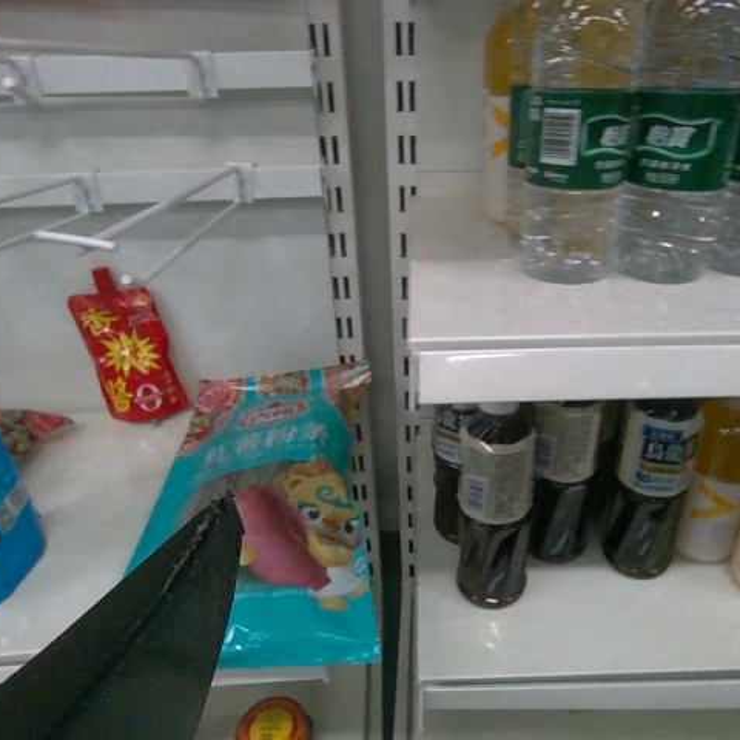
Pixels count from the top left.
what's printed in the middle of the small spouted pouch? there's a spiky yellow starburst between the chinese characters.
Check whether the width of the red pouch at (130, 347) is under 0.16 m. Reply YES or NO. YES
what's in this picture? it shows store shelves with bottled drinks on the right and some packaged food on the left, with a dark gripper finger poking in at the bottom left.
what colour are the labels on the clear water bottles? they're green with white writing.
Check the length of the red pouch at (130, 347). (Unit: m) 0.179 m
